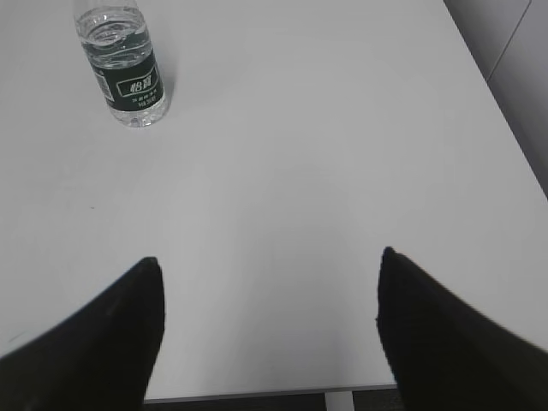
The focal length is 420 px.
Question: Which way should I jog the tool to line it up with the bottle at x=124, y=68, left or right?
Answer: Left

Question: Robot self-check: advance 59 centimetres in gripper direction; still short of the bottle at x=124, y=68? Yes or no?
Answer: No

